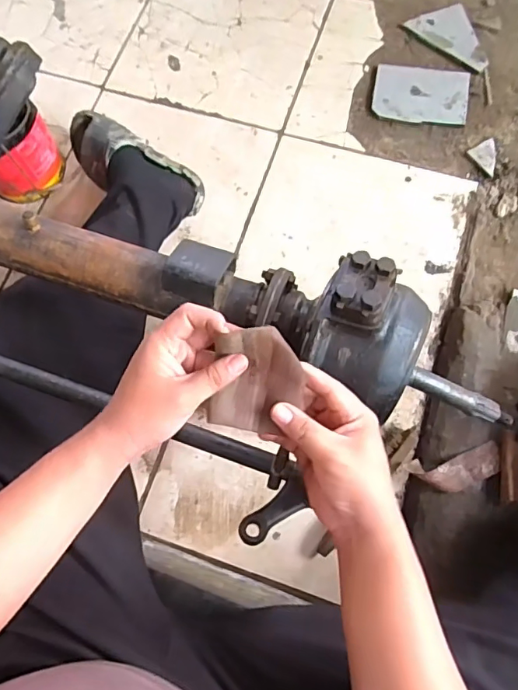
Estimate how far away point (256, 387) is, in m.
0.426
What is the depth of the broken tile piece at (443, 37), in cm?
108.9
